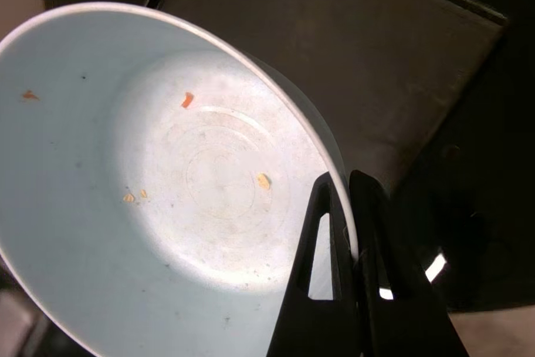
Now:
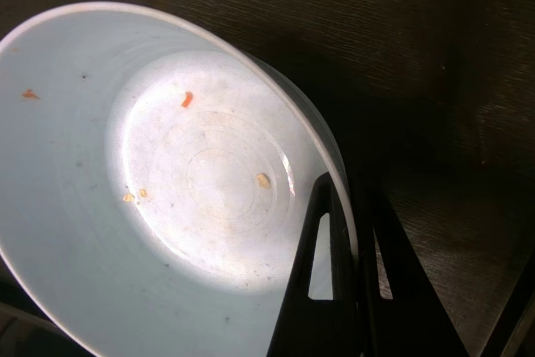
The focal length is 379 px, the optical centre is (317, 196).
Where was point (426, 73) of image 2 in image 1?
[391, 74]
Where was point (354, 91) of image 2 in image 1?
[361, 74]
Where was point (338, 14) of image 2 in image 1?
[365, 43]
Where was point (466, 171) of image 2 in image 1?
[396, 117]
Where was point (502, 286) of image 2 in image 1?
[399, 172]
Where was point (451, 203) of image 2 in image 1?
[387, 129]
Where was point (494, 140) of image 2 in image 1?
[410, 106]
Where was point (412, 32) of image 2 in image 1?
[390, 57]
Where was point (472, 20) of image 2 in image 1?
[413, 58]
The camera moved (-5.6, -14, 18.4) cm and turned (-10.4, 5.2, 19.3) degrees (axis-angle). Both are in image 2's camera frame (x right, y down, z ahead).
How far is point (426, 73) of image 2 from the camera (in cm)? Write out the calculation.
Same point in image 1: (391, 74)
Lens distortion: small
Corrected for the turn = (391, 74) rotated by (10.4, -5.2, -19.3) degrees = (301, -19)
Disparity in x = 301 - 426 = -125 px
Pixels from centre = 301 - 317 = -16 px
Depth = (focal length * move right - pixels from centre * move ahead) / disparity = (379 * (-5.6) - (-16) * 18.4) / (-125) = (-2122.4 - (-294.4)) / (-125) = -1828 / (-125) = 14.6 cm
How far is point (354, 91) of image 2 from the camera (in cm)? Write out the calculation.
Same point in image 1: (361, 74)
Lens distortion: small
Corrected for the turn = (361, 74) rotated by (10.4, -5.2, -19.3) degrees = (271, -9)
Disparity in y = -9 - 91 = -100 px
Pixels from centre = -9 - 196 = -205 px
Depth = (focal length * move down - pixels from centre * move ahead) / disparity = (379 * (-14) - (-205) * 18.4) / (-100) = (-5306 - (-3772)) / (-100) = -1534 / (-100) = 15.3 cm
